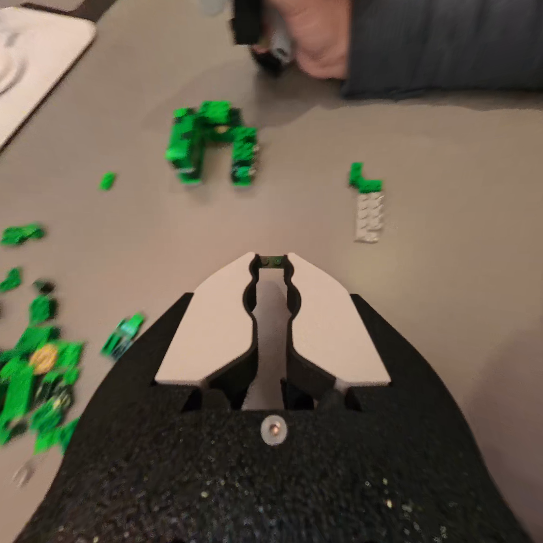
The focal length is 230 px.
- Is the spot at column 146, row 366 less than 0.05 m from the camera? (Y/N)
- N.
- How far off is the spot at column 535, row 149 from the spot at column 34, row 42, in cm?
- 53.4 cm.
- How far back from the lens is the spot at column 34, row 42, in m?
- 0.270 m.
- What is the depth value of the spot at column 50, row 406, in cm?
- 15.4 cm.
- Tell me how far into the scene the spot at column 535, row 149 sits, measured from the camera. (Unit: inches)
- 7.4 in.
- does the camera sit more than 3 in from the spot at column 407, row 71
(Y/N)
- Y.
